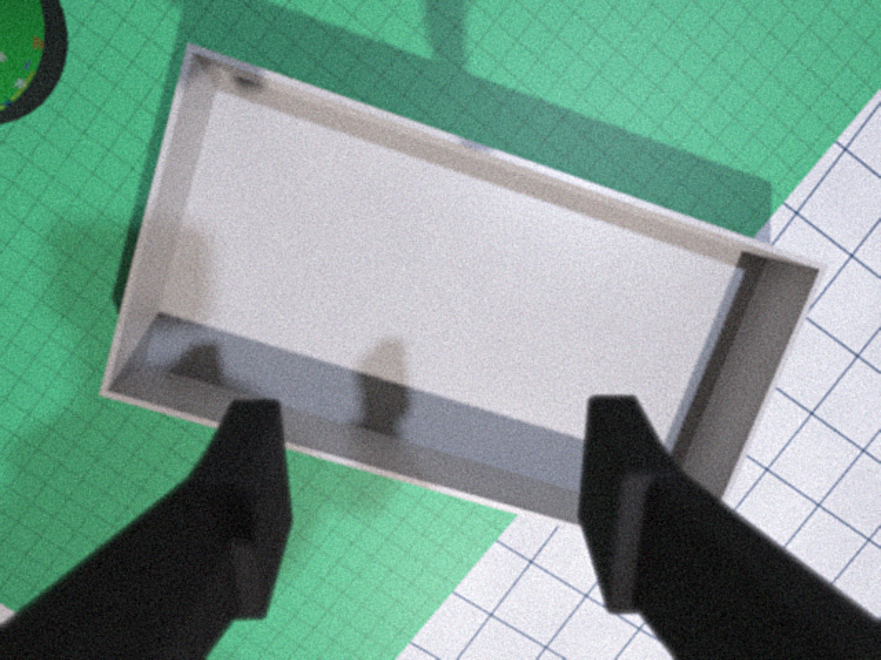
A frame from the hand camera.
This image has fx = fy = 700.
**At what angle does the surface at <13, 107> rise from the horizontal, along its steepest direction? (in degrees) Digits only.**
90

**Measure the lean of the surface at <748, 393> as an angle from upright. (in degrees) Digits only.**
0

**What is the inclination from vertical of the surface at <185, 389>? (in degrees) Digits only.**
0

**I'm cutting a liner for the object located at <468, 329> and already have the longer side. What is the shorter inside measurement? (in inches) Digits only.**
3.9

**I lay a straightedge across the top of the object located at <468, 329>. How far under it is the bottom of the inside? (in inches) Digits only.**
1.2

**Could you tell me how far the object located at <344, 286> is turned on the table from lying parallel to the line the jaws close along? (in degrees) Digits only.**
19

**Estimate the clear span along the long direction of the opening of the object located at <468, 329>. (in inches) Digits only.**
7.4

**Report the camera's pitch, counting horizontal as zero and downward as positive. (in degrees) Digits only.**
78

